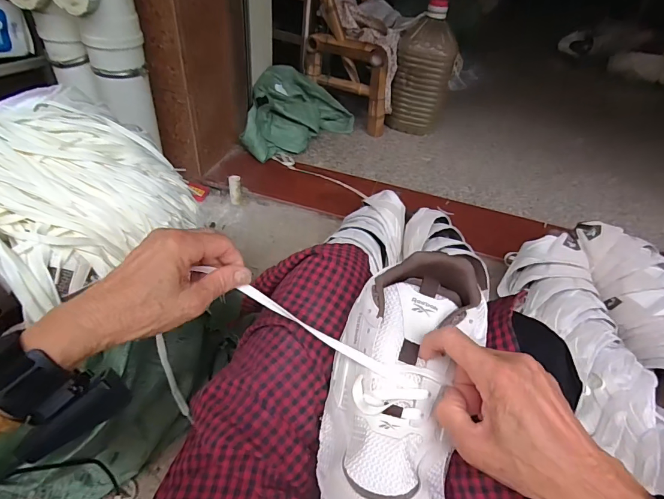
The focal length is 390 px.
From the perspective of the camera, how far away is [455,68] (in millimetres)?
1813

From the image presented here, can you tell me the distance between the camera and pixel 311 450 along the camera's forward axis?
0.345 m

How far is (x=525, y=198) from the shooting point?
1.179m

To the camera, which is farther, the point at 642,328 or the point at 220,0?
the point at 220,0

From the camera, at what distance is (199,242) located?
313 millimetres

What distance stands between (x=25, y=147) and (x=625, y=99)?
9.162 feet

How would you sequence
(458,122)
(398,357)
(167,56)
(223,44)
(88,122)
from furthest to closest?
(458,122) > (223,44) > (167,56) > (88,122) > (398,357)

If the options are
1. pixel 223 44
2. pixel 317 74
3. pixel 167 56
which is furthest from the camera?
pixel 317 74

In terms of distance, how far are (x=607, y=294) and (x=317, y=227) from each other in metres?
0.665

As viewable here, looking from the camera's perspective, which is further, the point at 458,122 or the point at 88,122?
the point at 458,122

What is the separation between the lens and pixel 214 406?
361mm

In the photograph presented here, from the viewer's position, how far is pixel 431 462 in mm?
321

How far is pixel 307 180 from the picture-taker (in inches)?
45.44

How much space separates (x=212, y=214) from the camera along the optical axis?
3.464 feet

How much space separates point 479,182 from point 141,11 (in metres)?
0.994

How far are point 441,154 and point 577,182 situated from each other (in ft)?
1.439

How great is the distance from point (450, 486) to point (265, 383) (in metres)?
0.182

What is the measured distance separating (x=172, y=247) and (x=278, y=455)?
0.651 feet

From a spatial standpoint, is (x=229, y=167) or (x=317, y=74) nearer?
(x=229, y=167)

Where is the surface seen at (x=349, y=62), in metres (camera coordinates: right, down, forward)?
(0.056, -0.615, 1.276)

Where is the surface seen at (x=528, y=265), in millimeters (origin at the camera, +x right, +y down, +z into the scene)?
(418, 35, 828)

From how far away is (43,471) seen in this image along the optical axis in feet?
1.510

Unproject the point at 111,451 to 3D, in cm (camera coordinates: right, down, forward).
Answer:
(-36.9, 33.8, 65.0)
